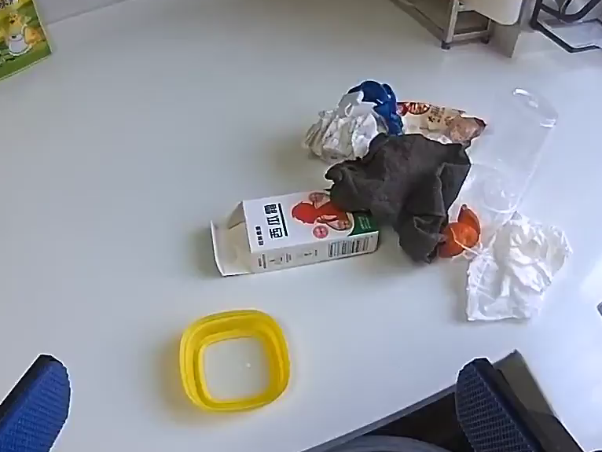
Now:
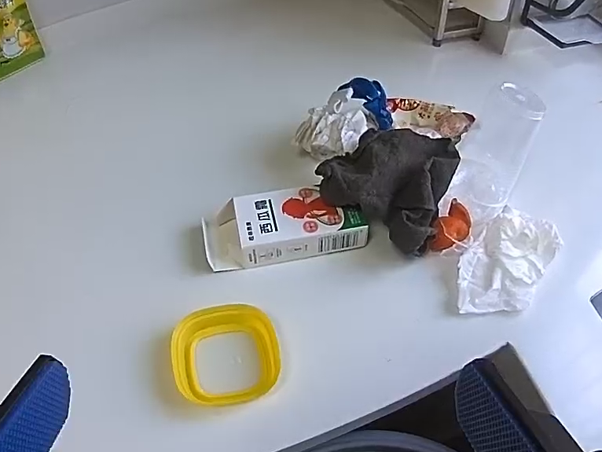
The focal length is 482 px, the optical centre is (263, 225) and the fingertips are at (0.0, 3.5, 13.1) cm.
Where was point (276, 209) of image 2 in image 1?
[286, 213]
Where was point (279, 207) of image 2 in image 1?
[289, 212]
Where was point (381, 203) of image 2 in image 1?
[392, 208]
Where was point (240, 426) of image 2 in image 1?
[249, 432]
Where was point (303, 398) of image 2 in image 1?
[313, 405]
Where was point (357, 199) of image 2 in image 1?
[368, 204]
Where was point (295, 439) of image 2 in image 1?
[305, 446]
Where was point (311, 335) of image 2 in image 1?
[321, 340]
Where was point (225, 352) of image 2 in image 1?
[234, 358]
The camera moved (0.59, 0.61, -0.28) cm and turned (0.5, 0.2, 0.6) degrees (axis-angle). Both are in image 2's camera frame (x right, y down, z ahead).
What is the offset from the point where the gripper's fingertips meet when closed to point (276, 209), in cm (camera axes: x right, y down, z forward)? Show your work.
Same point in image 1: (286, 213)
Lens distortion: small
Without the rotation = (286, 213) rotated by (-0.5, -0.2, -0.6) degrees = (284, 217)
Parallax in x = 284 - 276 = 8 px, too small to triangulate
Depth ≈ 37.4 cm
Right of the camera = (x - centre x) × depth / focal length = (276 - 263) × 37.4 / 482 = 1.0 cm
Down from the camera = (y - centre y) × depth / focal length = (209 - 225) × 37.4 / 482 = -1.2 cm
Offset = (right, down, depth) - fingertips = (1.0, -1.2, 37.4) - (0.0, 3.5, 13.1) = (1.0, -4.7, 24.3) cm
Between the fingers? no
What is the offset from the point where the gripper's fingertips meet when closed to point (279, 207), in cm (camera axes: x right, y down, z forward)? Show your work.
Same point in image 1: (289, 212)
Lens distortion: small
Without the rotation = (289, 212) rotated by (-0.5, -0.2, -0.6) degrees = (287, 216)
Parallax in y = 216 - 207 = 9 px, too small to triangulate
Depth ≈ 37.5 cm
Right of the camera = (x - centre x) × depth / focal length = (279 - 263) × 37.5 / 482 = 1.2 cm
Down from the camera = (y - centre y) × depth / focal length = (207 - 225) × 37.5 / 482 = -1.4 cm
Offset = (right, down, depth) - fingertips = (1.2, -1.4, 37.5) - (0.0, 3.5, 13.1) = (1.2, -4.9, 24.4) cm
Between the fingers? no
